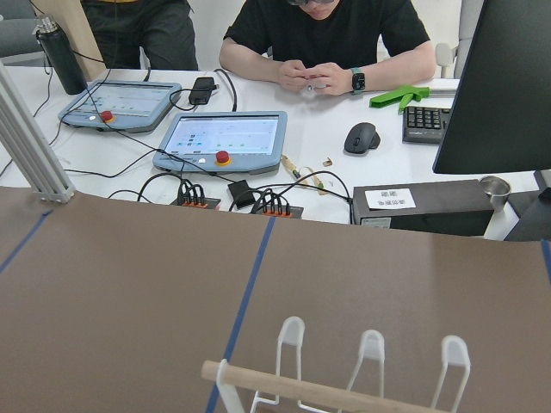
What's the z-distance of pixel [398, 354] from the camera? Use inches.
18.7in.
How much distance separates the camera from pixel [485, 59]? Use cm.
Maybe 49.4cm.
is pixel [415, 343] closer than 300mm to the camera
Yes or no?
No
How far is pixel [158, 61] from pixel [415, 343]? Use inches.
That's roughly 52.8in.
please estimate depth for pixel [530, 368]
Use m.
It's roughly 0.450m from the lens.
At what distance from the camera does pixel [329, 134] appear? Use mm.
About 973mm from the camera.
